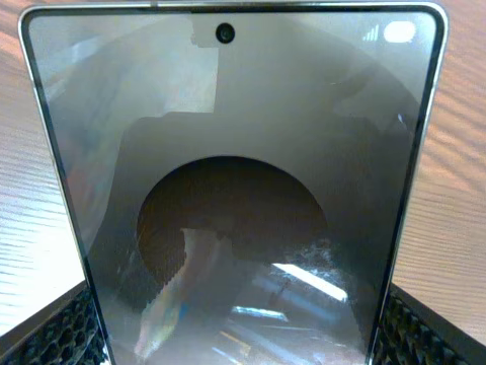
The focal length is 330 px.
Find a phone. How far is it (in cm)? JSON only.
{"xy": [236, 112], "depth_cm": 6.7}
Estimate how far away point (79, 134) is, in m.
0.07
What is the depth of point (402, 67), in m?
0.06
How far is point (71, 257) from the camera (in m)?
0.20
